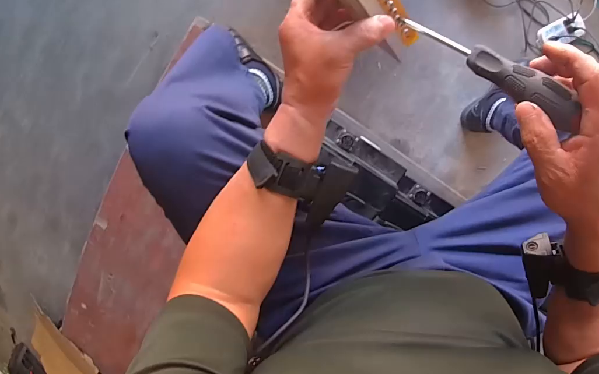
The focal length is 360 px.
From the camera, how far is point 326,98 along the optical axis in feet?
1.03

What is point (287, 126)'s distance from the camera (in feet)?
1.06

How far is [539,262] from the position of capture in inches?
10.86

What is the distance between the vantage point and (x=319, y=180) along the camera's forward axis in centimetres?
35.1

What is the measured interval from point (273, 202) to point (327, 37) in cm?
15.4

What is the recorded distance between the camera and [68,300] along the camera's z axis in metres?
1.03

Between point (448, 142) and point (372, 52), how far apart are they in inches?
12.52

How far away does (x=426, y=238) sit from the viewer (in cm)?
45.7

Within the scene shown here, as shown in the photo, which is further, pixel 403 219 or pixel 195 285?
pixel 403 219

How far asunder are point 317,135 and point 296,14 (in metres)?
0.12

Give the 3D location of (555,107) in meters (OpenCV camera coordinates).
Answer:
(0.179, -0.052, 0.201)

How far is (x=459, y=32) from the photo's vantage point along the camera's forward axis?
2.673 ft

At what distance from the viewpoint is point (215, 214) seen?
343mm

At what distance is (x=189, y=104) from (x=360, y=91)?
0.63 meters

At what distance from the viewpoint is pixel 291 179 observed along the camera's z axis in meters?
0.33

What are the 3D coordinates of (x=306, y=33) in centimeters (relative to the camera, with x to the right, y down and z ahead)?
(0.4, -13.6, 30.0)

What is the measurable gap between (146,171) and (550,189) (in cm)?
36.8

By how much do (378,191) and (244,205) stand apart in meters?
0.31

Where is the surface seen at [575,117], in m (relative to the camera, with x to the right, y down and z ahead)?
(0.190, -0.043, 0.191)
